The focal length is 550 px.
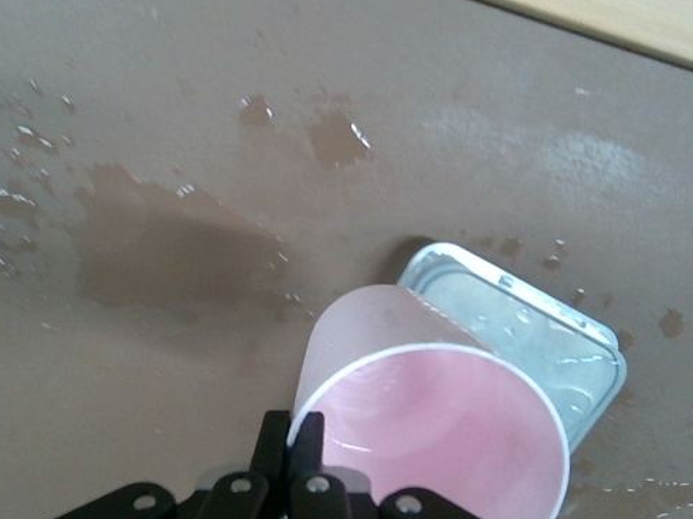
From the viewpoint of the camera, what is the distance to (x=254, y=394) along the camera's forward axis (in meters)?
0.341

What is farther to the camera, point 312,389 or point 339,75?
point 339,75

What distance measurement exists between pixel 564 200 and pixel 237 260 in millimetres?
197

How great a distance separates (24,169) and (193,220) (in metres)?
0.093

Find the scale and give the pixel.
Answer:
[536,322]

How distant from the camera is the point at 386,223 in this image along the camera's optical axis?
12.67 inches

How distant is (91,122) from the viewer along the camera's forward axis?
0.287 m

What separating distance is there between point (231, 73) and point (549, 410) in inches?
9.02

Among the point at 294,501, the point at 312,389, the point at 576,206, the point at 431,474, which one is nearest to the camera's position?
the point at 294,501

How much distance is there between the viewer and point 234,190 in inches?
12.03

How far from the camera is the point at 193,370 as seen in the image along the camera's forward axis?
33.2cm

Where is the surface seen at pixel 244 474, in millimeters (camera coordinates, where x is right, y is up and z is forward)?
(-23, -48, 121)

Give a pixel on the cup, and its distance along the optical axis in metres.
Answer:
(437, 437), 0.208 metres

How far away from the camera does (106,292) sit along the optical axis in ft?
1.025

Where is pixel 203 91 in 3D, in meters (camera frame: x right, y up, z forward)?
(-0.077, 0.090, 0.290)

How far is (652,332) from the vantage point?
0.364 m

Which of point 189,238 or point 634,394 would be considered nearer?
point 189,238

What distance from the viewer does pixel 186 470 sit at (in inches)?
13.77

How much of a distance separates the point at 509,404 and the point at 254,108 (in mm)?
201
